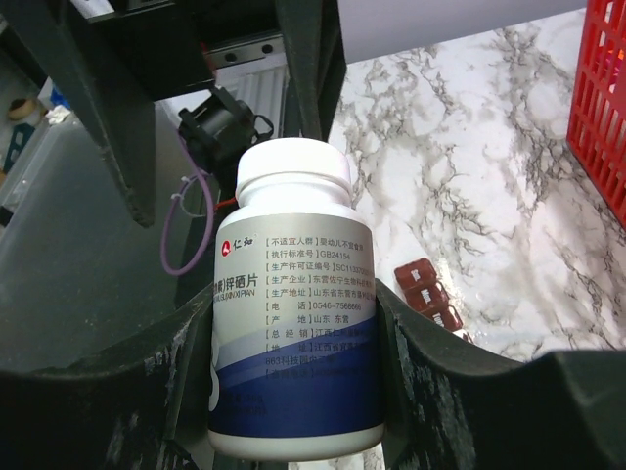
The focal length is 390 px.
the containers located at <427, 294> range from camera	38.8cm.
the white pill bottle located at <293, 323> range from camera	9.6cm.
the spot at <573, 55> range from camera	55.3cm.
